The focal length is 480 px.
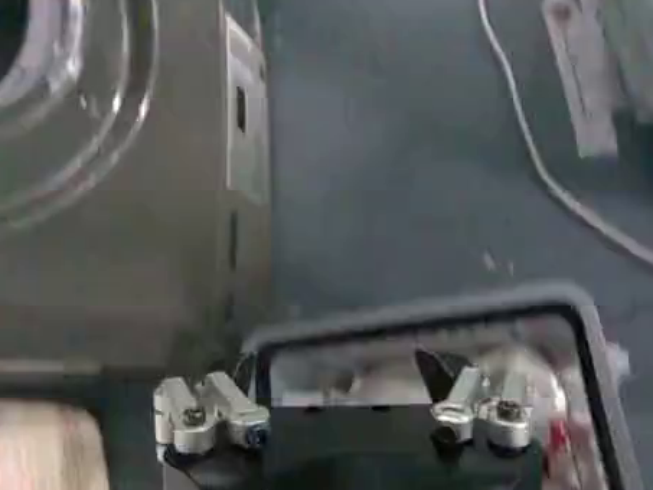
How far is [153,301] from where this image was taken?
1.601ft

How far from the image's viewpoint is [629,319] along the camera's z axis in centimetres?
51.5

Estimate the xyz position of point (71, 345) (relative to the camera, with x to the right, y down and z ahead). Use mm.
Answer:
(-228, 90, 418)

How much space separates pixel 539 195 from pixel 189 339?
45.2cm

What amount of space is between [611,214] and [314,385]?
0.389 meters

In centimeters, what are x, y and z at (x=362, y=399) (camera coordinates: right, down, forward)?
(4.0, 17.2, 52.6)

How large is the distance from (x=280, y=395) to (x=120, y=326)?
169mm

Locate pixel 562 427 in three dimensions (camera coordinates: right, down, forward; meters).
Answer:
(0.225, 0.174, 0.451)

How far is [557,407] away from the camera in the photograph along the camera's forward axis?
438mm

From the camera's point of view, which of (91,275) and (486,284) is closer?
(91,275)

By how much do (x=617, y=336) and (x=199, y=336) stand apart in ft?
1.524

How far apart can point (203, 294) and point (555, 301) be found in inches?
15.01

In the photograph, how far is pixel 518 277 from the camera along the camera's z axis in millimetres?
574

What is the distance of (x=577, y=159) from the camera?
579mm

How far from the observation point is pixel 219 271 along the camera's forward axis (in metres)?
0.592

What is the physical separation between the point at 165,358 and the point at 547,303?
0.388 meters

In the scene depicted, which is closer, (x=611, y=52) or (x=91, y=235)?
(x=91, y=235)

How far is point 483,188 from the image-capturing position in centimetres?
61.9

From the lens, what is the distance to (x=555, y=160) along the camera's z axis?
0.589 metres

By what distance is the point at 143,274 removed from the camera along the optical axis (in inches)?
18.78
